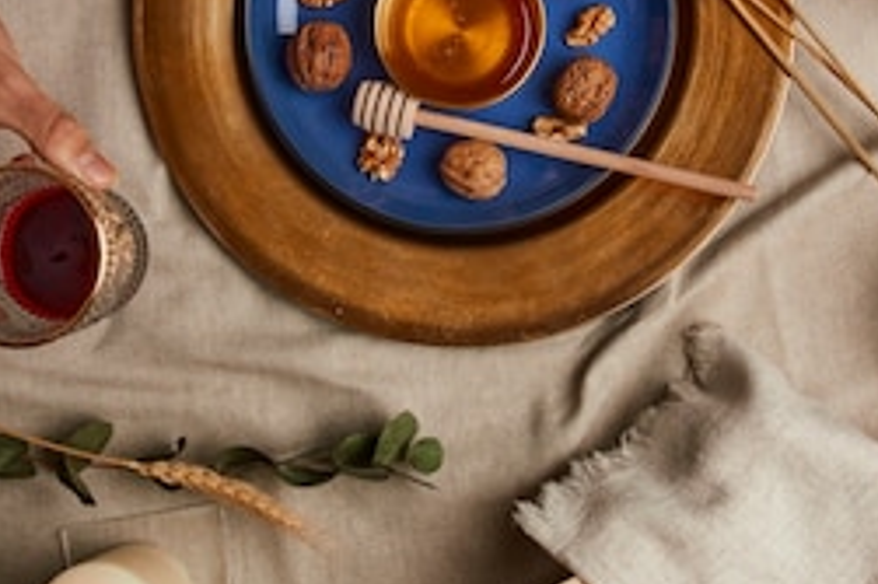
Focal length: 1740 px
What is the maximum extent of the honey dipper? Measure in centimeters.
19.7 cm
